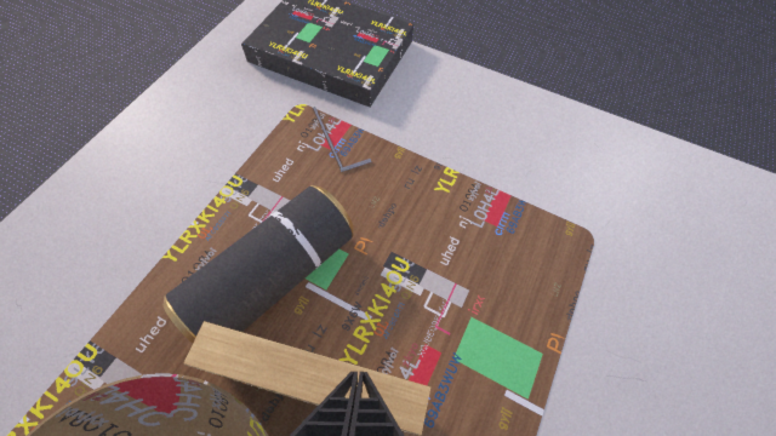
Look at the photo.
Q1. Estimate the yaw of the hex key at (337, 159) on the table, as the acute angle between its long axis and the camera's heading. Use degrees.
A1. 28 deg

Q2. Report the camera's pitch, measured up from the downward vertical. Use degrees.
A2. 28 deg

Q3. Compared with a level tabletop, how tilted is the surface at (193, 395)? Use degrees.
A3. 62 deg

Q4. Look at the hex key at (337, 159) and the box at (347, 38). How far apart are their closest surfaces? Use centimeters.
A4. 2.6cm

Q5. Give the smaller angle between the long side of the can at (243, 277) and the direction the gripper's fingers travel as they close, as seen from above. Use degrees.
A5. 46 deg

